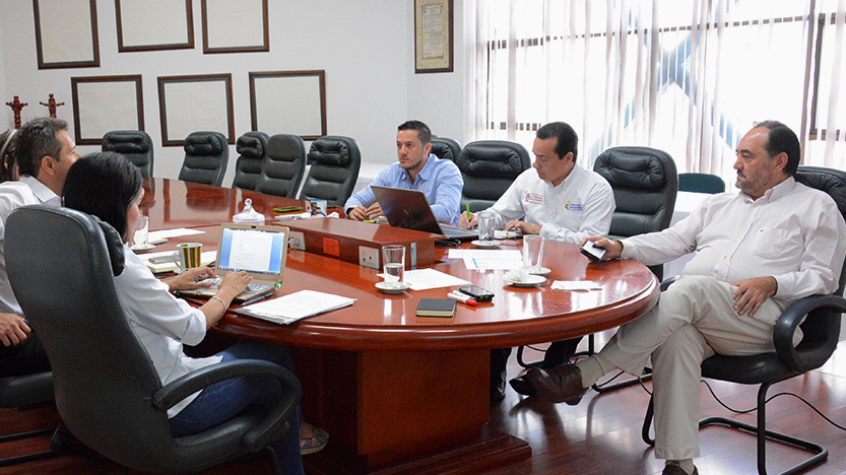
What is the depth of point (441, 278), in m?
2.363
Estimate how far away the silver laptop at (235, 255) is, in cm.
235.4
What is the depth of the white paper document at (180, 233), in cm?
342.4
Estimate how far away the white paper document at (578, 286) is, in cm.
228.5
